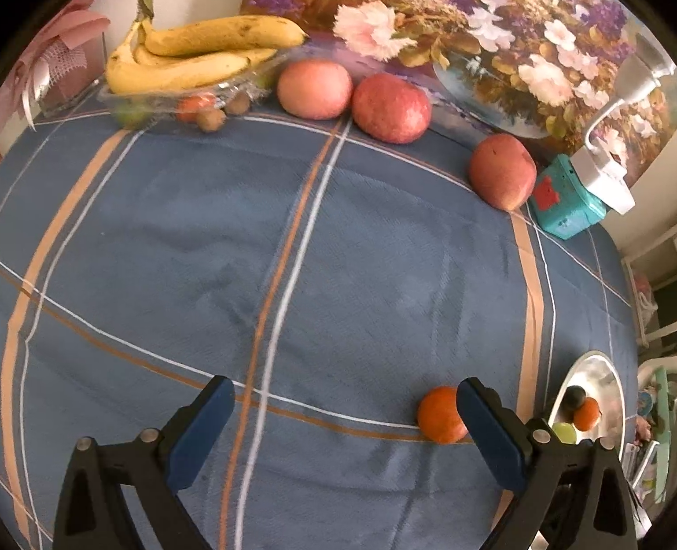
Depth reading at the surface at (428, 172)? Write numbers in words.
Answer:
nine inches
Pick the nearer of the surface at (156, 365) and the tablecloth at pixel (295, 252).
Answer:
the surface at (156, 365)
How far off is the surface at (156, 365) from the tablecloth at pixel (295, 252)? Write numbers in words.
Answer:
four inches
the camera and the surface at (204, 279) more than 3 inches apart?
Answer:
yes
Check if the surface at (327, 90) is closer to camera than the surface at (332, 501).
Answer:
no
